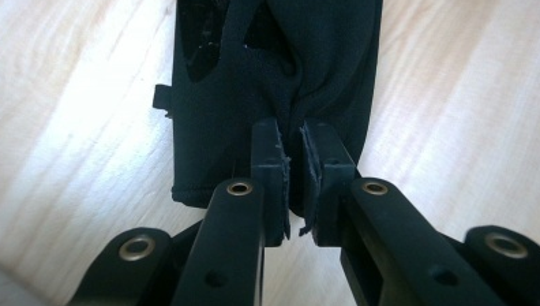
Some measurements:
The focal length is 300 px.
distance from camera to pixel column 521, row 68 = 0.165 m
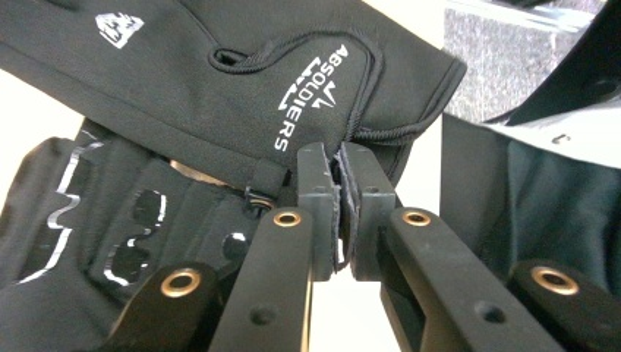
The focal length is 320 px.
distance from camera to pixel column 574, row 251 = 0.154 m
